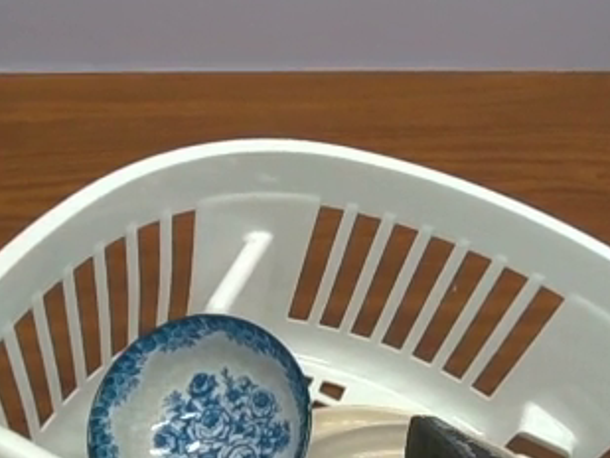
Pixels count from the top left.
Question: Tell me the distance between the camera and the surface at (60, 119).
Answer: 63.9 centimetres

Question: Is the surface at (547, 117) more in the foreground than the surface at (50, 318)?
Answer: no

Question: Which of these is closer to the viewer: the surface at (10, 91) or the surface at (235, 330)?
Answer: the surface at (235, 330)

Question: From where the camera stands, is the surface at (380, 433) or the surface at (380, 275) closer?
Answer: the surface at (380, 433)

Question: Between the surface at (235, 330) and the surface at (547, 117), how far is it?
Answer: 48.9 centimetres

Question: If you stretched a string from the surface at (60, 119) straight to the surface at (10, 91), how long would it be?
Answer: 5.5 centimetres

